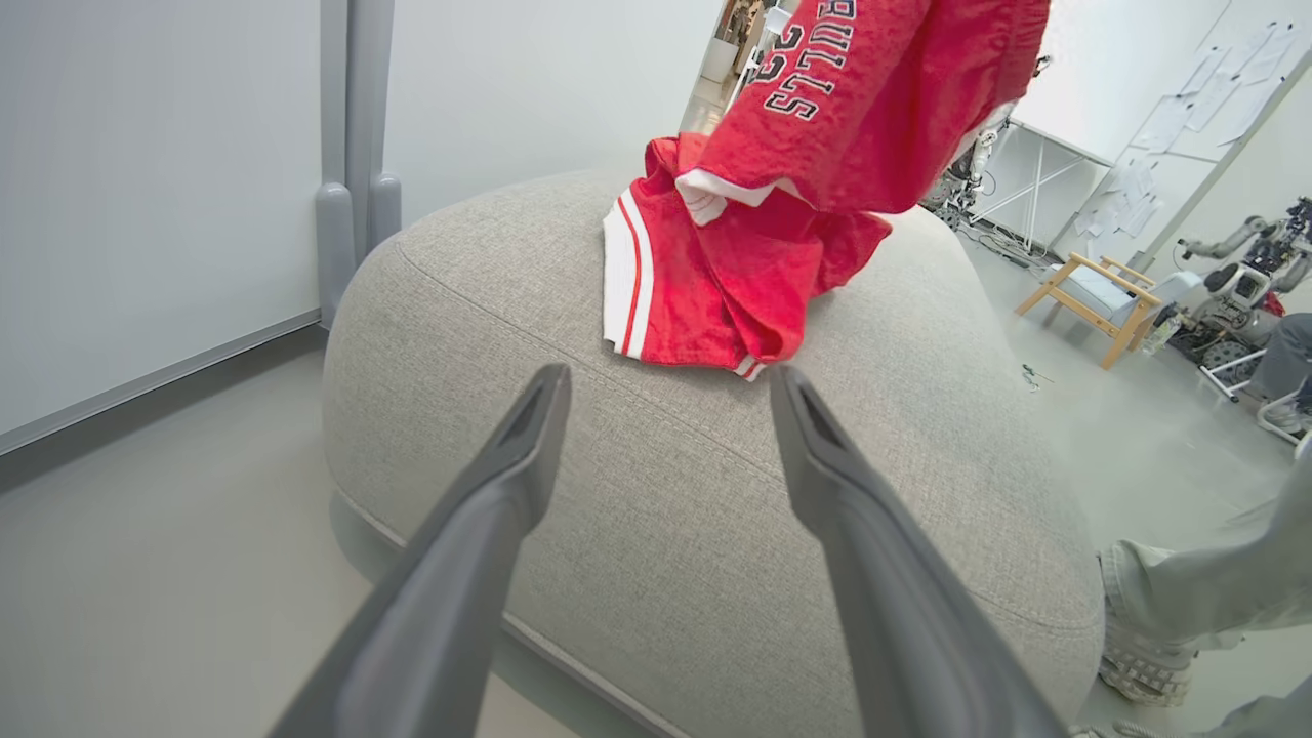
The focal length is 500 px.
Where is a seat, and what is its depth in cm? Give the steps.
Location: (1109, 298)
Opposite edges: (1067, 261), (1150, 328)
Size in the image = sqrt((1150 - 1067)^2 + (328 - 261)^2) = 107 px
True size ≈ 45.5 cm
Depth = focal length * true size / size in the image = 500 * 45.5 / 107 = 212.6 cm
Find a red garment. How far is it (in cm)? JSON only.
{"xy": [740, 232], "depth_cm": 30.3}
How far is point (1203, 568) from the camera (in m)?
0.559
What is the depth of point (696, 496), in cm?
27.2
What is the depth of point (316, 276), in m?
0.586
